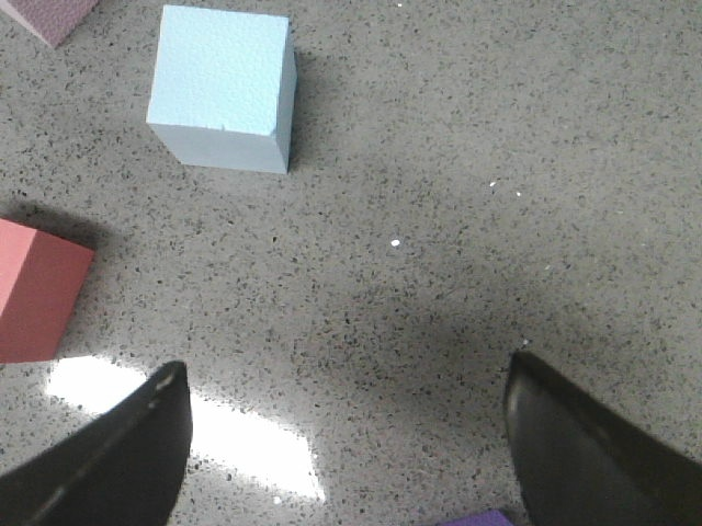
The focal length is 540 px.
- Tallying items from right to left across the image, does the pale blue block located at x=225, y=76 get tallied before the red cube located at x=42, y=265?
[1] yes
[2] no
- 1
- Which way, left or right, should a helper shove the pale blue block located at x=225, y=76, as seen by the camera, so the gap between it and the gripper shrinks?
[1] left
[2] right
- 2
- Tapping the red cube located at x=42, y=265 on its left edge sends it which way, away from the centre or toward the centre of the image?
[1] toward the centre
[2] away from the centre
- 1
